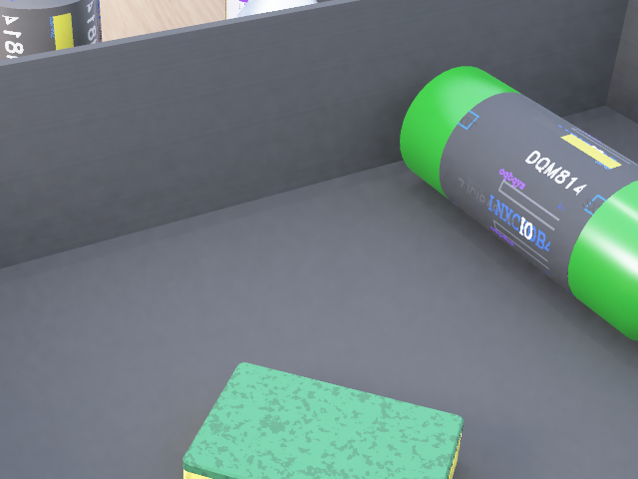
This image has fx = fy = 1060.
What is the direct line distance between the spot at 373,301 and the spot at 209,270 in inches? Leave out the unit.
3.6
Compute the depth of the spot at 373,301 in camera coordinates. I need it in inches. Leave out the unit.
22.4
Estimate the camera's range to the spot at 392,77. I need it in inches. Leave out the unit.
25.9
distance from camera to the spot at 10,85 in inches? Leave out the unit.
20.7
